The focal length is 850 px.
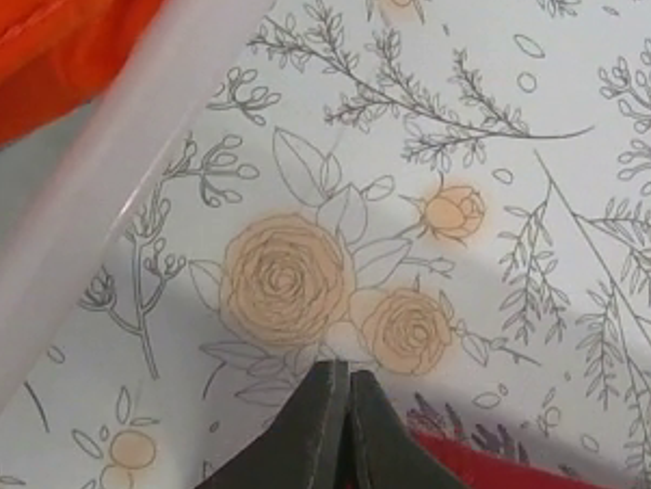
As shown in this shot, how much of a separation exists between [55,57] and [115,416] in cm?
12.8

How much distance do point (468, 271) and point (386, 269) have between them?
0.087 feet

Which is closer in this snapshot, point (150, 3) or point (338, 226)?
point (150, 3)

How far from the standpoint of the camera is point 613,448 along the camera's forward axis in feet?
0.90

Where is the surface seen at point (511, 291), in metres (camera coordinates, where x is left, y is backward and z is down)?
(-0.059, -0.266, 0.015)

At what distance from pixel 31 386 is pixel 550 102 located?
0.583 feet

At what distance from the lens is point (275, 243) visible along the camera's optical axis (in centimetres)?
25.1

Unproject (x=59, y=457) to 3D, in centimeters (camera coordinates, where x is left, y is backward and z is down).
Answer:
(7.5, -23.8, 6.0)

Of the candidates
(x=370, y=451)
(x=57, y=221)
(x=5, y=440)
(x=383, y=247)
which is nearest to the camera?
(x=370, y=451)

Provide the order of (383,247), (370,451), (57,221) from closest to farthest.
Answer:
(370,451) < (57,221) < (383,247)

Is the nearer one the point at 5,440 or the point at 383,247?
the point at 5,440

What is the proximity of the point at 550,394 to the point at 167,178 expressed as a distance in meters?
0.14

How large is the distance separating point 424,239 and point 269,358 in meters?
0.06

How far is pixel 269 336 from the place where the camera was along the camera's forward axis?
0.821 feet

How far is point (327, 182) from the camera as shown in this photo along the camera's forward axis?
0.25 metres

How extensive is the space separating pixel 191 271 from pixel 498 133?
0.10 m

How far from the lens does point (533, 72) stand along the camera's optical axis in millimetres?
267

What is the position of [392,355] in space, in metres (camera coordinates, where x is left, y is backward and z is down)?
(-0.021, -0.258, 0.034)

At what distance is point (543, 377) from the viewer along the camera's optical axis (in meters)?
0.27

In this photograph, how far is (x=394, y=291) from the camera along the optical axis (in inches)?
10.16

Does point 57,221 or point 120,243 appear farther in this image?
point 120,243

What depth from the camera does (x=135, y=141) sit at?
145 millimetres

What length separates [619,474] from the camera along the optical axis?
0.27m
